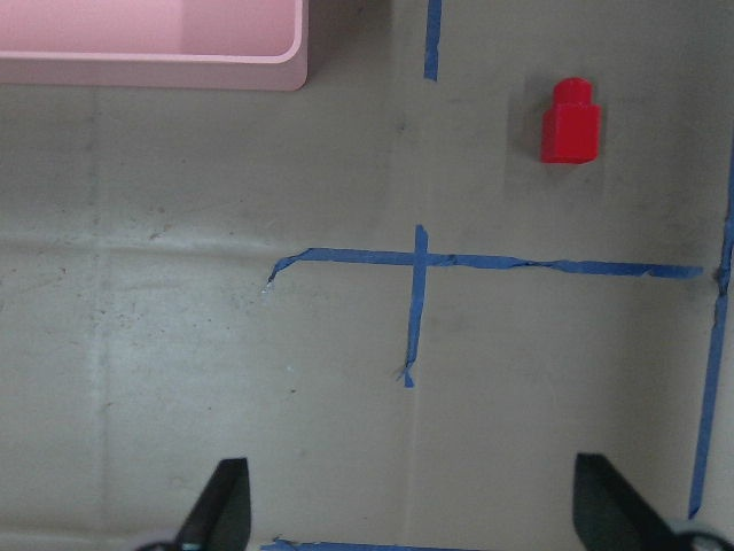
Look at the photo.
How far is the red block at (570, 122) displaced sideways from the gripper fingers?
right 0.128m
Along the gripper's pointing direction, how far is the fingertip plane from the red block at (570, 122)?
0.226m
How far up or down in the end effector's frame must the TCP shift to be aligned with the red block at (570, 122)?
up 0.146m
